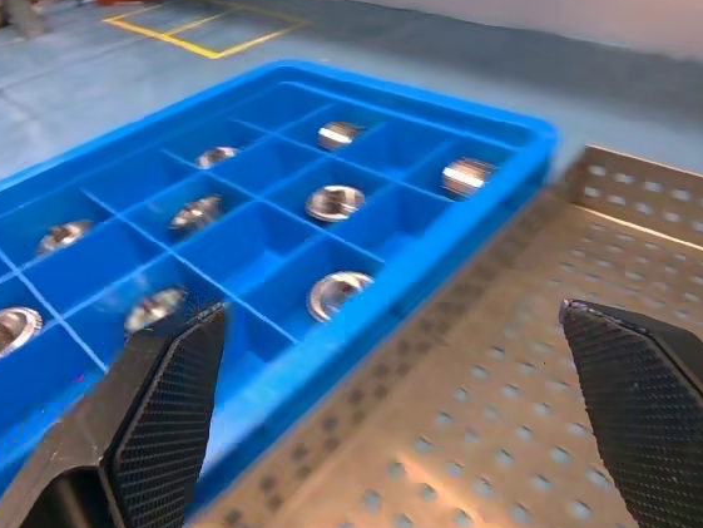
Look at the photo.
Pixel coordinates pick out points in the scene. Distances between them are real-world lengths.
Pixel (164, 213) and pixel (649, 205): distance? About 11.1 inches
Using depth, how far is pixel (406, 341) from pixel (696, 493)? About 5.7 inches
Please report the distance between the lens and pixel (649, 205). About 11.3 inches
